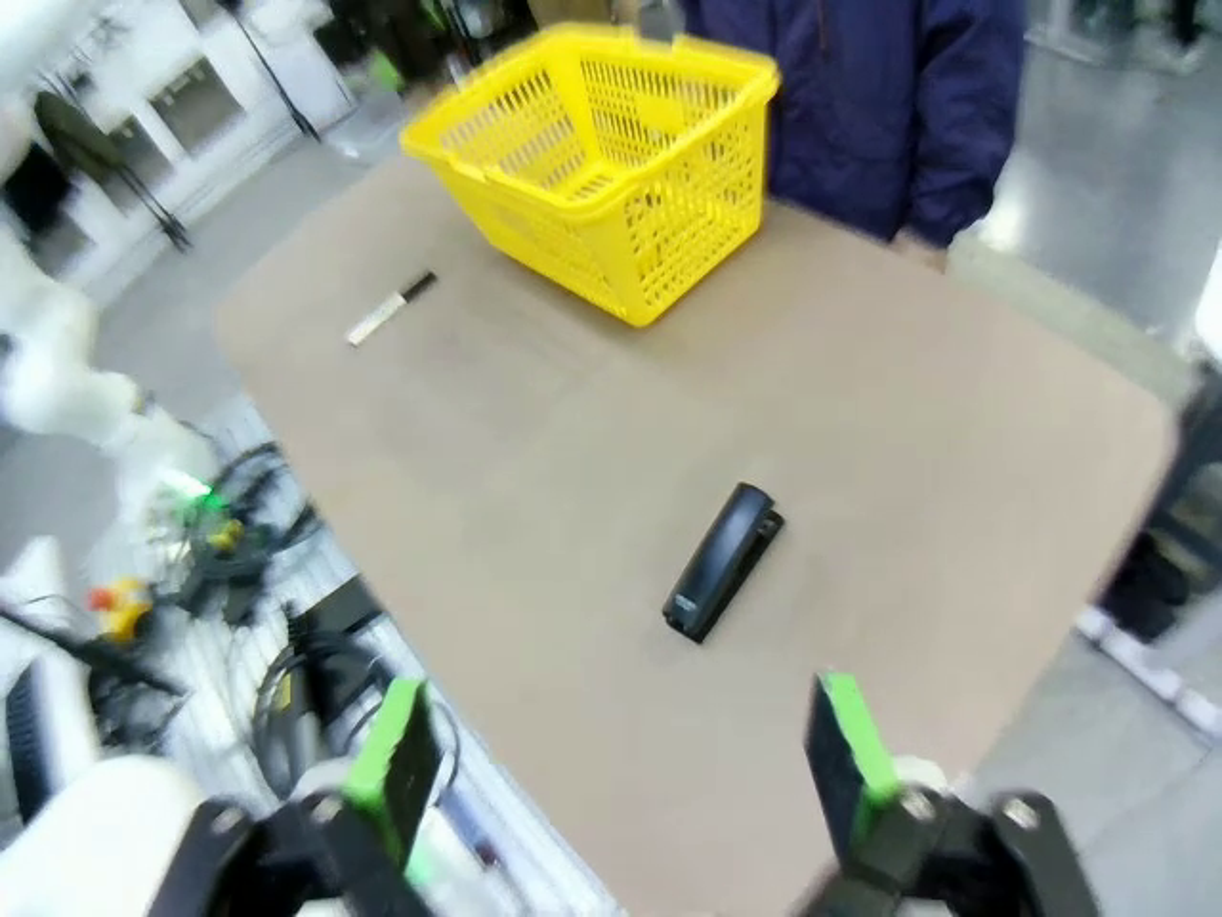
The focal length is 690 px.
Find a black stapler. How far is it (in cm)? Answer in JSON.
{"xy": [749, 524], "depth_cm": 48.7}
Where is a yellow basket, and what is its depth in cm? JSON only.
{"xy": [600, 151], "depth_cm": 83.3}
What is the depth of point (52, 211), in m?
3.05
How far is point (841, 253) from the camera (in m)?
0.66
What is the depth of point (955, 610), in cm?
45.7
